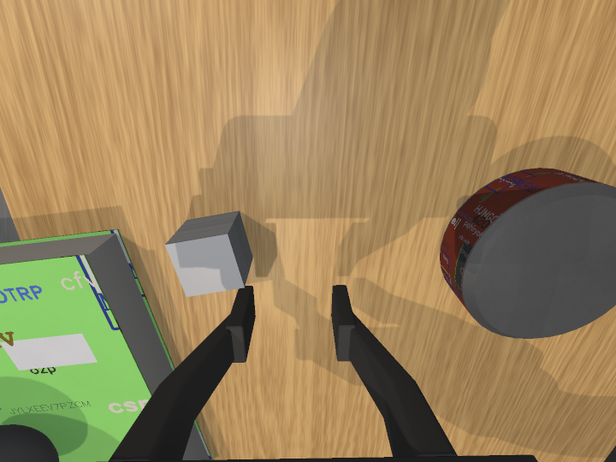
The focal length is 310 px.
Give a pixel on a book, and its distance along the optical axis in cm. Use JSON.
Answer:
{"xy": [79, 344], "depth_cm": 16.2}

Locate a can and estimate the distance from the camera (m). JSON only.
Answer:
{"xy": [534, 253], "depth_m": 0.138}

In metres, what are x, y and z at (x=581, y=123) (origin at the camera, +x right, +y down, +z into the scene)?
(0.132, -0.052, 0.149)

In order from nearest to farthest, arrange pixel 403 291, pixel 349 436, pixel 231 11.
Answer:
pixel 231 11 < pixel 403 291 < pixel 349 436

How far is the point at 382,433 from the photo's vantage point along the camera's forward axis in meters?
0.244

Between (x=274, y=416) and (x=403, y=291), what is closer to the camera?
(x=403, y=291)

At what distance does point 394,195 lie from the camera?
0.163 m

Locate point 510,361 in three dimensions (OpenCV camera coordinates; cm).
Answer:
(14.0, 9.0, 21.4)

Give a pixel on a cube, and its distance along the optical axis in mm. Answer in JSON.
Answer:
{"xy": [210, 254], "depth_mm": 142}

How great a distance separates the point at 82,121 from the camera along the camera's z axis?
144 mm

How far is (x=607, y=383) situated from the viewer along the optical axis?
0.741 ft

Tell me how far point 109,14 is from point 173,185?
0.074 metres

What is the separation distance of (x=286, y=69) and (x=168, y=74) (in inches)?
2.03

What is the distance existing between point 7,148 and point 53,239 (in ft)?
0.158

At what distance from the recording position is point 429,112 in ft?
0.479

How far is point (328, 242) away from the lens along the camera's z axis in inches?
6.82

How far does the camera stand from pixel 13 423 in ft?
0.614

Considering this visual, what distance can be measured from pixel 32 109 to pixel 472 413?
331mm

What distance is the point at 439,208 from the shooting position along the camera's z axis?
16.6 centimetres

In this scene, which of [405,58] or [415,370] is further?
[415,370]
